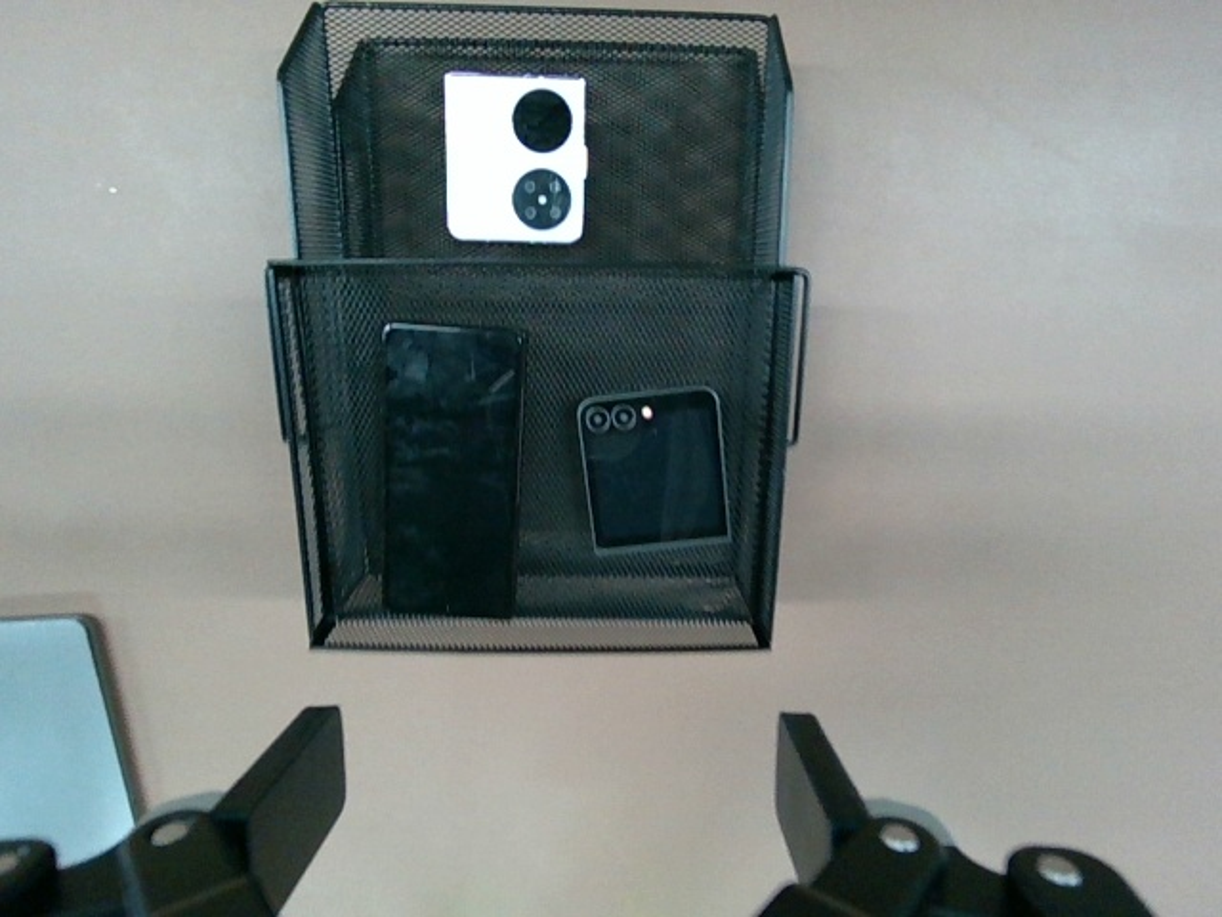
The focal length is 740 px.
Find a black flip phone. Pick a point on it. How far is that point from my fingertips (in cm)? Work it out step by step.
Where the fingertips would meet: pixel (567, 730), depth ≈ 16.4 cm
Black flip phone: pixel (451, 377), depth ≈ 36.7 cm
Ahead = object depth − fingertip depth = 36.7 − 16.4 = 20.3 cm
Right of the fingertips ≈ -7.1 cm
Down from the fingertips ≈ -10.1 cm
Distance = √(ahead² + right² + down²) = √(20.3² + (-7.1)² + (-10.1)²) = 23.8 cm
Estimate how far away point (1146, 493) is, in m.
0.538
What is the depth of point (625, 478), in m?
0.379
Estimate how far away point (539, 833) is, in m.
0.602
